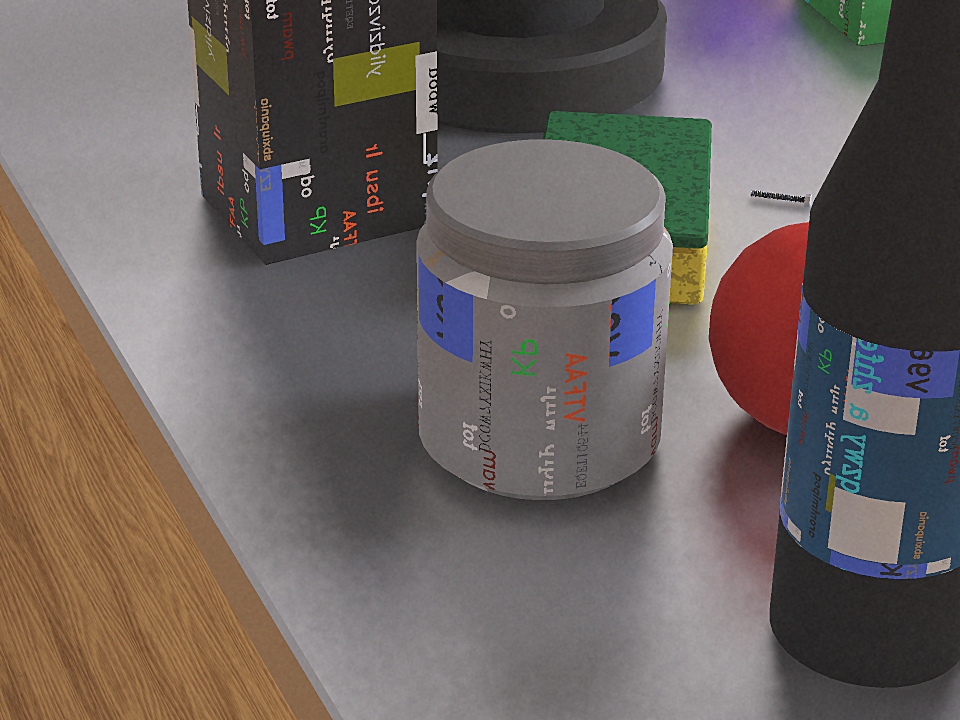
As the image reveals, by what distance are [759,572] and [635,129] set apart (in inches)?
10.39

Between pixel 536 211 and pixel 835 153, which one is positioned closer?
pixel 536 211

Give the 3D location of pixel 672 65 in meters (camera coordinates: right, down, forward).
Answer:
(0.093, -0.142, 0.988)

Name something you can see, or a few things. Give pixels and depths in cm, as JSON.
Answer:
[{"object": "bolt", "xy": [783, 197], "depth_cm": 86.4}]

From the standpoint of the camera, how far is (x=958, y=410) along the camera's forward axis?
0.551 metres

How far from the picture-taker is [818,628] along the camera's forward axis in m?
0.598

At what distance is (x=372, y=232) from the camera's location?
32.75 inches

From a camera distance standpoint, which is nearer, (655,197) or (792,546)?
(792,546)

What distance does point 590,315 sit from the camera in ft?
2.093

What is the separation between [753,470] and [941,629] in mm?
117

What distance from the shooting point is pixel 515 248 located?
0.629 meters

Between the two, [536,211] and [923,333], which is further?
[536,211]

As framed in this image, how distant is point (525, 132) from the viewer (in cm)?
92.2

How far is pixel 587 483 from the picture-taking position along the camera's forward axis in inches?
26.45

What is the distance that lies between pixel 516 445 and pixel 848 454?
13.3 cm

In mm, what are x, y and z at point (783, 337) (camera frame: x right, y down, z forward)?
(99, -7, 671)

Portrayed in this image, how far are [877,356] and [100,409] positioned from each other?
1378 millimetres

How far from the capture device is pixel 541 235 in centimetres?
63.1
